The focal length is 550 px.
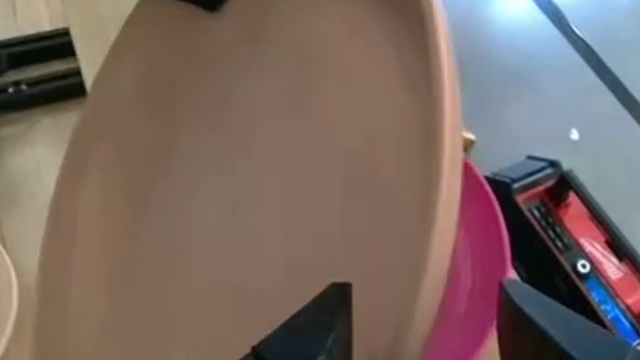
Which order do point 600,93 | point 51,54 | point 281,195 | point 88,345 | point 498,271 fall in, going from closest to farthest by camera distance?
point 281,195 → point 88,345 → point 498,271 → point 51,54 → point 600,93

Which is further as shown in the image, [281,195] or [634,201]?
[634,201]

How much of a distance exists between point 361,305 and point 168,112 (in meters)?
0.133

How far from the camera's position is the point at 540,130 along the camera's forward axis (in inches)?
67.27

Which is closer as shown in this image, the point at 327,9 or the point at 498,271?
the point at 327,9

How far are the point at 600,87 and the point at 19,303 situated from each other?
189.0 centimetres

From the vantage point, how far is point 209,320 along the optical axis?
17.5 centimetres

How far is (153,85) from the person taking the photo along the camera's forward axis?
0.745 ft

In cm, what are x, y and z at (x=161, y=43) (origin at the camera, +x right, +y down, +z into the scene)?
(-6.1, -5.3, 22.4)

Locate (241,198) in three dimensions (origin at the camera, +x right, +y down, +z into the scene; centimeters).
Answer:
(-2.5, 0.6, 18.1)

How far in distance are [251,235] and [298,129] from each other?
3.6cm

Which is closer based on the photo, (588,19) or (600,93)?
(600,93)

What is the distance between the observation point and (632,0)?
2118 mm

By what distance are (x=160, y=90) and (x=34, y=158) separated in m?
0.343

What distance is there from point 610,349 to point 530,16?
7.194ft

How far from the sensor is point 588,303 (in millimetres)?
960

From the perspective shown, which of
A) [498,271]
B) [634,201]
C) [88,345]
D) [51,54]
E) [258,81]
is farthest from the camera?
[634,201]

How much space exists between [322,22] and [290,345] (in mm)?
117

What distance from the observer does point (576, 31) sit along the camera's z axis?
1.992 m

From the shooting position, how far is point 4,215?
479mm

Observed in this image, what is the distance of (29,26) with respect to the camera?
59.2cm

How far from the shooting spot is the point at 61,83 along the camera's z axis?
54.5 cm

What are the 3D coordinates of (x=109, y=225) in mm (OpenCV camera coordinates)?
(-84, 19, 229)
